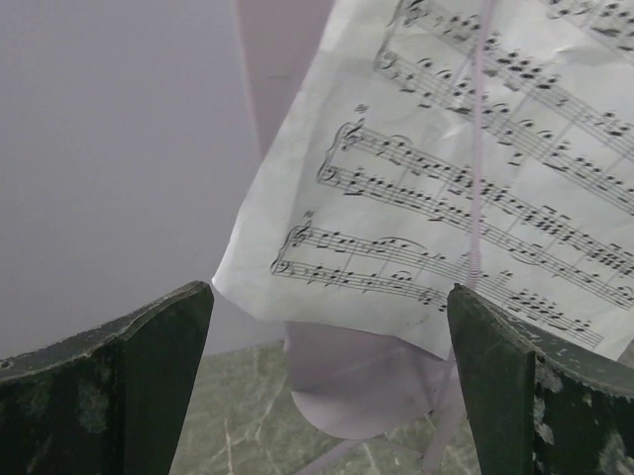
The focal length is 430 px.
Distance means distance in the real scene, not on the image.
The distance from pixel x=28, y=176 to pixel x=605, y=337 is 553 mm.
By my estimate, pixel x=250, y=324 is 717 mm from the camera.
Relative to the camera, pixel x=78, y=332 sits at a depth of 642 mm.
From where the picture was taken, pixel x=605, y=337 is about 204 mm away.
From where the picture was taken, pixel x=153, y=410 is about 107 mm away.
